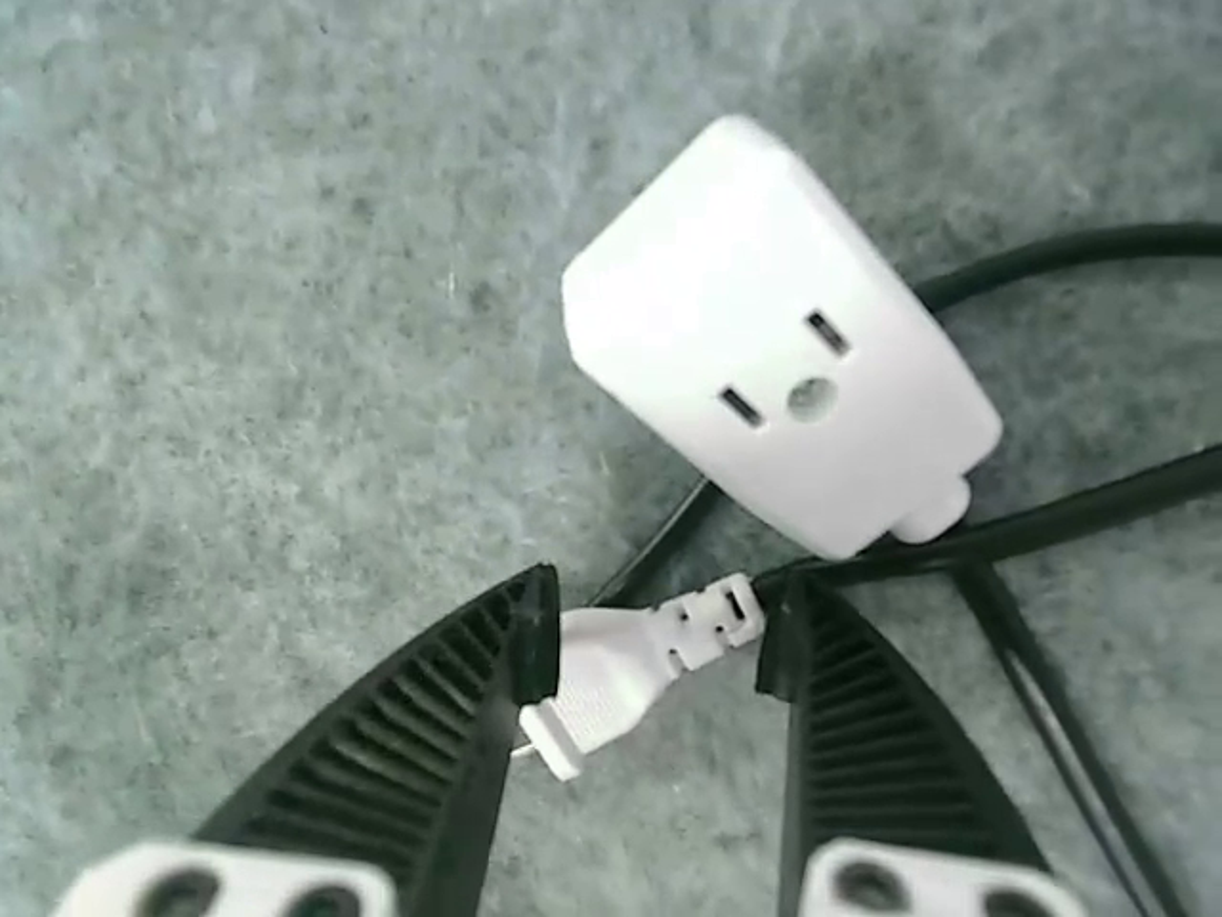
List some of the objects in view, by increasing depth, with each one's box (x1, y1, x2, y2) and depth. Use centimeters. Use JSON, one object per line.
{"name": "white power plug", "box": [563, 117, 1002, 558], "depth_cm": 8.9}
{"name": "black cable", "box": [594, 224, 1222, 606], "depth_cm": 10.6}
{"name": "black cable", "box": [754, 445, 1222, 596], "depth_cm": 11.2}
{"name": "black cable", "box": [951, 564, 1188, 917], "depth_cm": 11.7}
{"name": "white power plug", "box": [519, 573, 764, 781], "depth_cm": 12.3}

